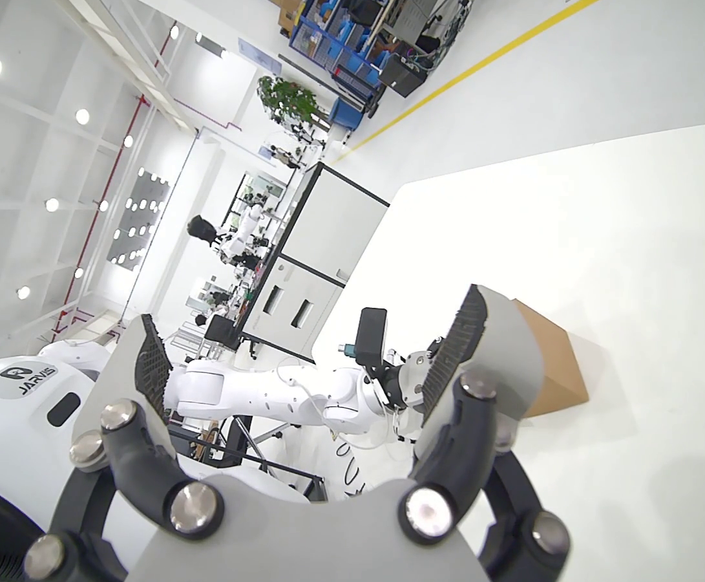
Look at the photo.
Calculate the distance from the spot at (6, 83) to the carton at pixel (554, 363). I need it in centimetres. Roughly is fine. 524
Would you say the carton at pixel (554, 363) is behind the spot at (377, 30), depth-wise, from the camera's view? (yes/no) No
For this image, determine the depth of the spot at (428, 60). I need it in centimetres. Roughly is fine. 371
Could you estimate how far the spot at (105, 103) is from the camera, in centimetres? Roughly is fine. 433
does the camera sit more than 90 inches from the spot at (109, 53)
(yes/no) Yes
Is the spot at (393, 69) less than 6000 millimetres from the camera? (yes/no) Yes
